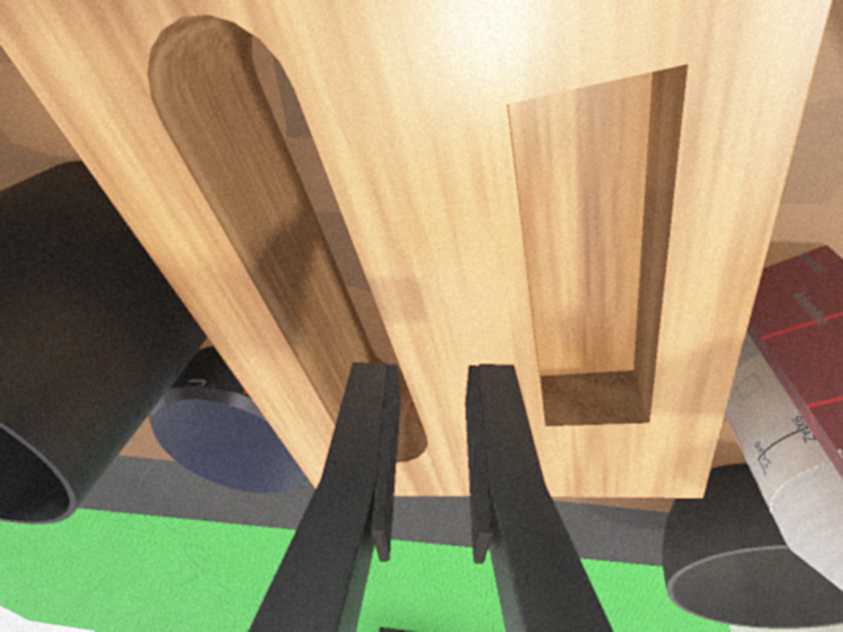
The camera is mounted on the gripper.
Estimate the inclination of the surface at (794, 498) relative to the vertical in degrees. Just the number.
0

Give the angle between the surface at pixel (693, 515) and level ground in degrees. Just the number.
72

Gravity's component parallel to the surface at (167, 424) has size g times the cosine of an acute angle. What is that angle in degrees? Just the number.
90

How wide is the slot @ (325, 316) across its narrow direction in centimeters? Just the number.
3

